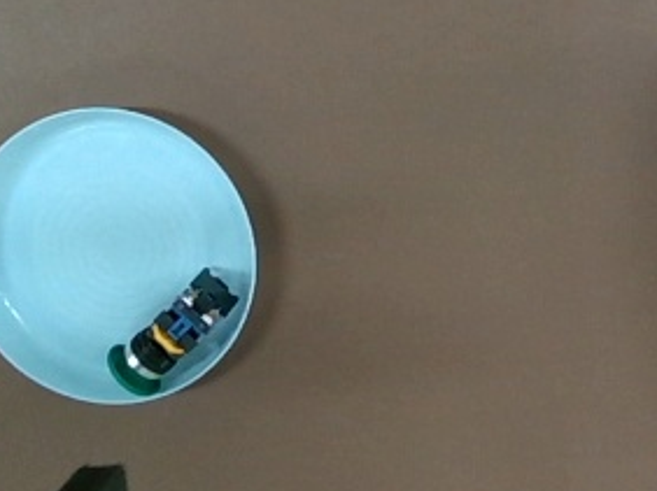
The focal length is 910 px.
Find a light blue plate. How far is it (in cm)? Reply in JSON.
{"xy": [103, 208], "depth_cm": 56.2}
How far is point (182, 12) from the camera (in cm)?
54.9
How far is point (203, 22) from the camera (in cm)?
54.9
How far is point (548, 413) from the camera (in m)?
0.565
